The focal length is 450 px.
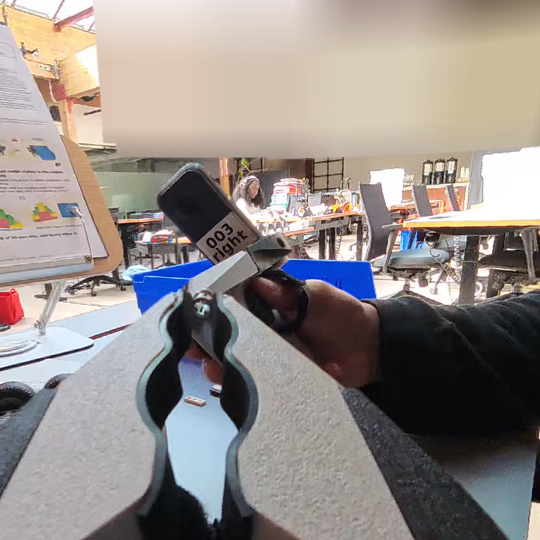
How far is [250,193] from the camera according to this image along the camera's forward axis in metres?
5.082

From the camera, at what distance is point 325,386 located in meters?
0.098

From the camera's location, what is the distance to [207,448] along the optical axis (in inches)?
13.99

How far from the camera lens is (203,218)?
1.175ft

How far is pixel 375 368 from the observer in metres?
0.372

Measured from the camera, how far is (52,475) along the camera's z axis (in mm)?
67

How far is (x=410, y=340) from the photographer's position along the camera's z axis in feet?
1.249

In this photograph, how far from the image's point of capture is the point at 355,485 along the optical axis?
0.073 meters

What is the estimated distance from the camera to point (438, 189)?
546.2 cm

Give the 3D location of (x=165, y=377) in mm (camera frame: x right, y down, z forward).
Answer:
(-25, 25, 99)
